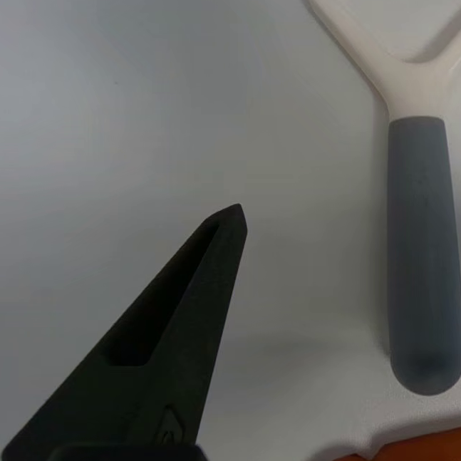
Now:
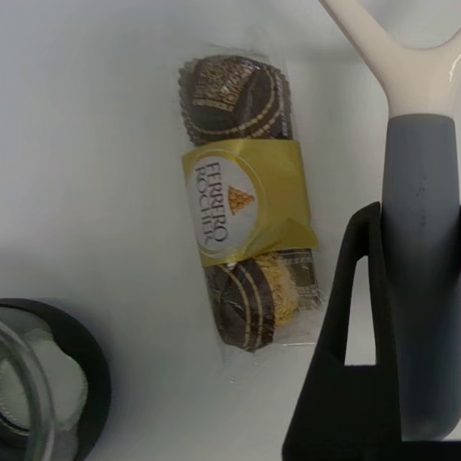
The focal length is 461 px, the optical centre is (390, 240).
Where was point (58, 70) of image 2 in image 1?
out of view
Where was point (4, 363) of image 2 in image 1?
out of view
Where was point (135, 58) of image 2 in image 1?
out of view
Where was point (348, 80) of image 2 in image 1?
out of view
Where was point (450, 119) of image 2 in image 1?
moved
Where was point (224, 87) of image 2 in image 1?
out of view
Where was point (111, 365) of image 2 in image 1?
out of view
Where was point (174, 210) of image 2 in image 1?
out of view
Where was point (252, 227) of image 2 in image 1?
out of view
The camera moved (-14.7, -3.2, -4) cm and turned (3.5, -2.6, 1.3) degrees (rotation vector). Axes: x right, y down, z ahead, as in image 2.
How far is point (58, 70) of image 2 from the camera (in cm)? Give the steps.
In image 1: out of view, so can't triangulate
Estimated depth ≈ 19.6 cm
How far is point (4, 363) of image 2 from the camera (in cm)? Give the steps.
In image 1: out of view, so can't triangulate
Estimated depth ≈ 17.2 cm
